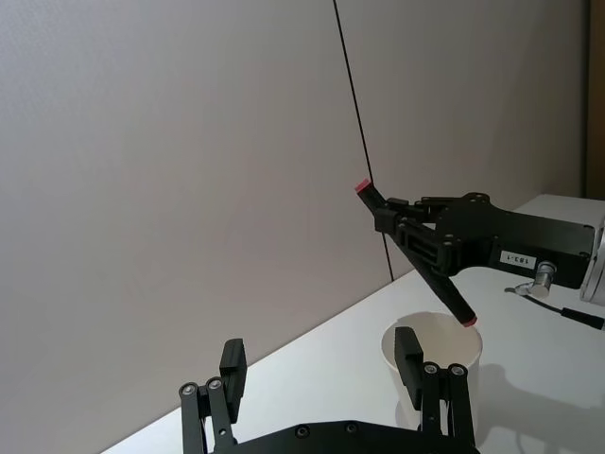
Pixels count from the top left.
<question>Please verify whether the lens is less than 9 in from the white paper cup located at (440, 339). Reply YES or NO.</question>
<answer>NO</answer>
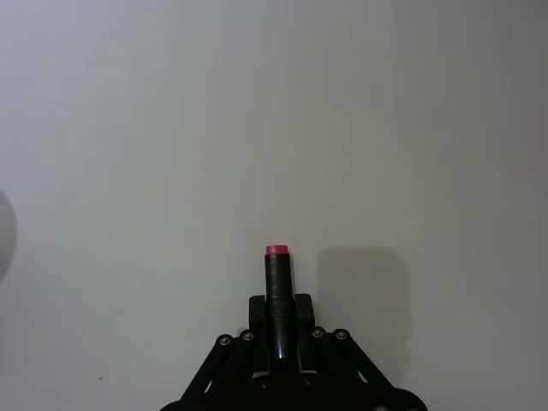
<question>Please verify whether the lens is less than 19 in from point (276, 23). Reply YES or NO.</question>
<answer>YES</answer>
